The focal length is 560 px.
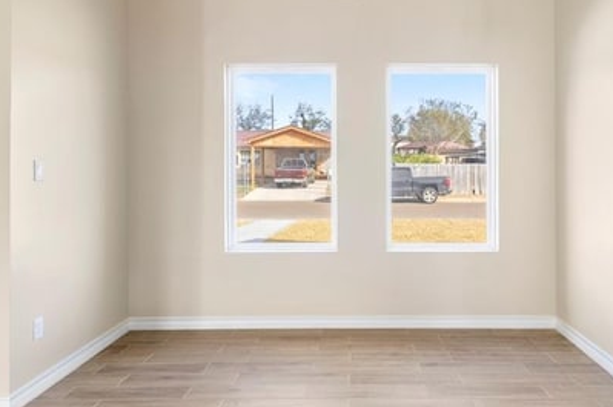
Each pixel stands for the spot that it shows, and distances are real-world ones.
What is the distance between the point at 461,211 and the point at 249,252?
5.74ft

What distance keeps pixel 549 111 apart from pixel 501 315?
166 centimetres

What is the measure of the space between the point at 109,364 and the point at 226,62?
235cm

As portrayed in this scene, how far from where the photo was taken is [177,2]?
448 cm

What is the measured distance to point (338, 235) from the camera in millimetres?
4510

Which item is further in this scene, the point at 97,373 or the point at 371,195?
the point at 371,195

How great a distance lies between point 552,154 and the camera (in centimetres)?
431

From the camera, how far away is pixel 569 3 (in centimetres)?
393

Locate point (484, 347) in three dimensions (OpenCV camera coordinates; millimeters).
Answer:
(1266, 1018, 3955)

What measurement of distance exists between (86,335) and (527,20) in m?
3.98

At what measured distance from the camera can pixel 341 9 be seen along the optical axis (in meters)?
4.37

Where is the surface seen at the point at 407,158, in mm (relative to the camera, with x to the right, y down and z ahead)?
(833, -366, 4535)

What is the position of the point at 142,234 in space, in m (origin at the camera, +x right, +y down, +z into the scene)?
(-1.29, 0.24, 4.60)

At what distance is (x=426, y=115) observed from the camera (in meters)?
4.51

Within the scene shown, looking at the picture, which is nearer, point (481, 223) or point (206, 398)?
point (206, 398)

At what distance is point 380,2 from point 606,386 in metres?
3.12

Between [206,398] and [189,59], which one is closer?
[206,398]

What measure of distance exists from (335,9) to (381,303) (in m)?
2.35

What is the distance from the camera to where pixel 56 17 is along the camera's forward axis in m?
3.49

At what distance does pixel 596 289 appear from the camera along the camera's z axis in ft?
11.8

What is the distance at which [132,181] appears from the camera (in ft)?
15.0
